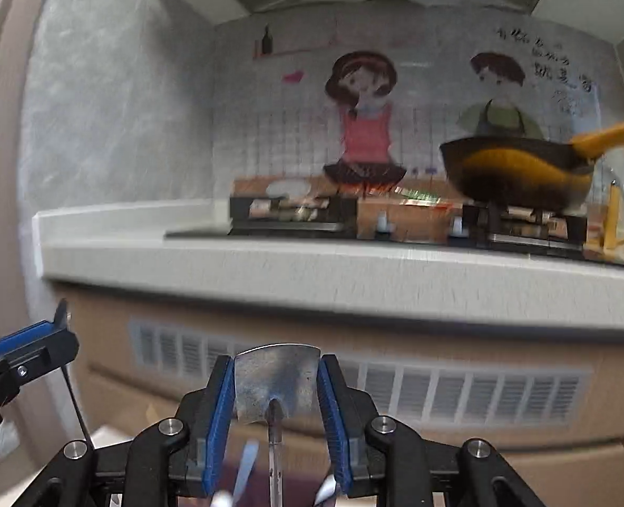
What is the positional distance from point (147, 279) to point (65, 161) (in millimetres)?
334

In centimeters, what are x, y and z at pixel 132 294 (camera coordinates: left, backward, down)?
(23.7, -38.1, 5.2)

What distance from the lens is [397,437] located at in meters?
0.07

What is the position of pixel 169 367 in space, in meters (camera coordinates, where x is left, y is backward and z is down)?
(0.187, -0.380, 0.149)

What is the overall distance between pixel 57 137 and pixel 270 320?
0.49 metres

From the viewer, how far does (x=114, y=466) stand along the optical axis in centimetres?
5.5

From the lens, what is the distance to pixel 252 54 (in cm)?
85.1

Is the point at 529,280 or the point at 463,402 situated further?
the point at 463,402

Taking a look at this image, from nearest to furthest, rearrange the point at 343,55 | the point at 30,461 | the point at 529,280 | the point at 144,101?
the point at 529,280, the point at 30,461, the point at 144,101, the point at 343,55

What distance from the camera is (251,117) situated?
0.89 meters

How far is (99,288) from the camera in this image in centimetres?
39.9

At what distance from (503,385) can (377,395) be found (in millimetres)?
138

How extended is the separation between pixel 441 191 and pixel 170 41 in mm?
810

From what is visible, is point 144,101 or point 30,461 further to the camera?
point 144,101

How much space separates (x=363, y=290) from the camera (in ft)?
0.91

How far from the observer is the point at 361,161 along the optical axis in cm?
83.2

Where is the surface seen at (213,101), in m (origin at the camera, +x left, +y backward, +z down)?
(0.295, -0.904, -0.483)

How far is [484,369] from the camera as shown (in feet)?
0.92

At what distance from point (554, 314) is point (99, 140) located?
0.75 metres

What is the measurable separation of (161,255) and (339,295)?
0.640 ft

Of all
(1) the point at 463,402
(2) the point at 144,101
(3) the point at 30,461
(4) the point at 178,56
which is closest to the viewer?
(1) the point at 463,402

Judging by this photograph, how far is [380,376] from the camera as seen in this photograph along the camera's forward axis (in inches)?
12.14

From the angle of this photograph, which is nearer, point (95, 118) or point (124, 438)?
point (124, 438)
